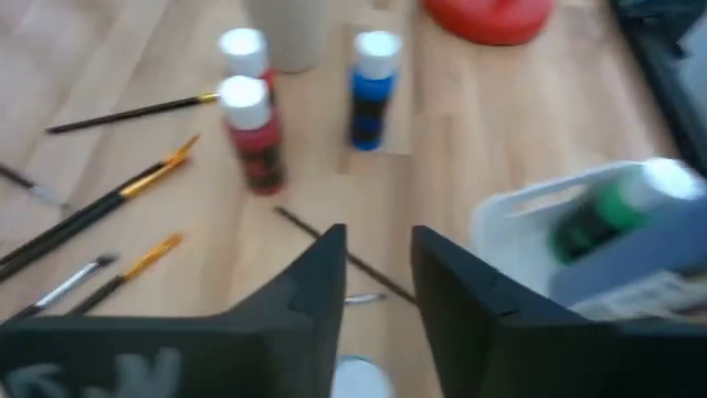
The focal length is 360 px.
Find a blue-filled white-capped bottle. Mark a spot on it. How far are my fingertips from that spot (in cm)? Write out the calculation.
Where the fingertips would meet: at (385, 262), depth ≈ 10.9 cm
Blue-filled white-capped bottle: at (379, 44), depth ≈ 23.7 cm
Ahead = object depth − fingertip depth = 23.7 − 10.9 = 12.8 cm
Right of the fingertips ≈ 0.9 cm
Down from the fingertips ≈ -12.2 cm
Total distance = √(ahead² + right² + down²) = √(12.8² + 0.9² + (-12.2)²) = 17.7 cm
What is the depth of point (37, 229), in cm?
26.6
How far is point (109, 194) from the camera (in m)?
0.278
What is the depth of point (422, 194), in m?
0.298
